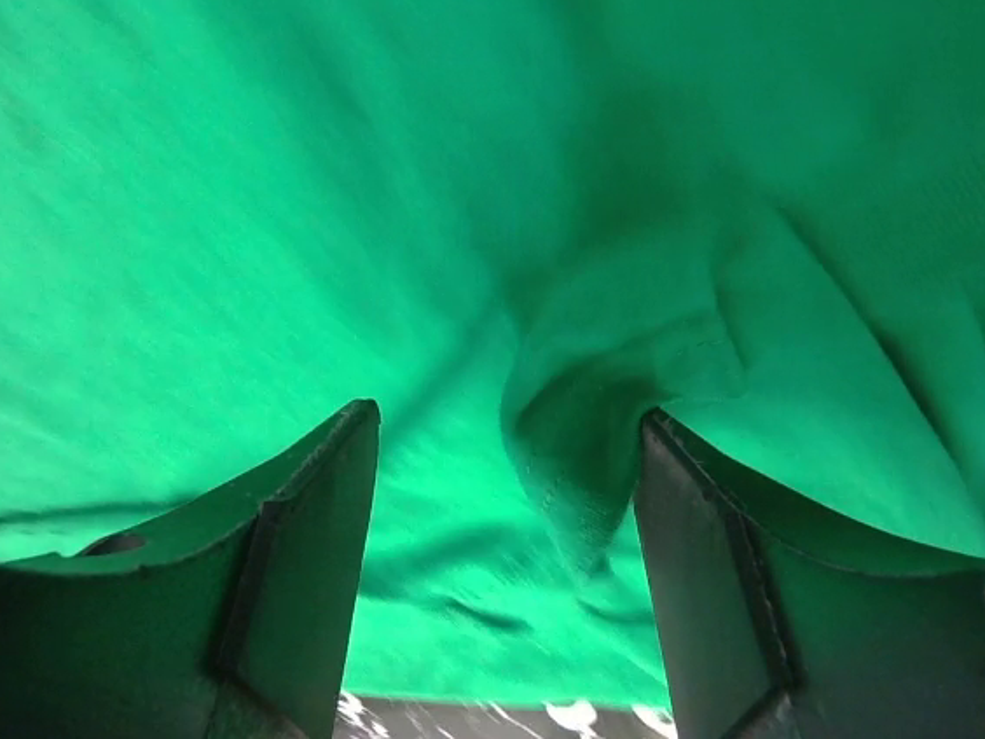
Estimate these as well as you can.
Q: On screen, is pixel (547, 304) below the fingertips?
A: No.
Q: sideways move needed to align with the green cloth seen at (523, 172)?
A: Right by 0.5 centimeters.
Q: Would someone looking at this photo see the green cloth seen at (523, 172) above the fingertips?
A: Yes.
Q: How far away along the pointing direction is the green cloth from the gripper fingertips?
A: About 2.3 centimeters.
